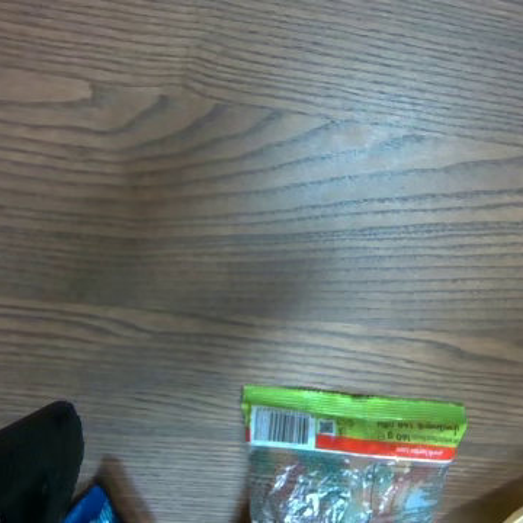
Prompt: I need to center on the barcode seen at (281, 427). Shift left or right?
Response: Left.

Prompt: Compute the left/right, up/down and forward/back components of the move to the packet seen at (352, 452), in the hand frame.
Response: Right: 18 mm, down: 147 mm, forward: 127 mm.

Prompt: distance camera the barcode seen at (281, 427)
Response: About 275 mm.

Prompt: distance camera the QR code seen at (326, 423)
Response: About 281 mm.

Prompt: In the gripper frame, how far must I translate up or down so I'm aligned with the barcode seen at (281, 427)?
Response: Down: 135 mm.

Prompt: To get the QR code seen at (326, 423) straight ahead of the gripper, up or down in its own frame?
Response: Down.

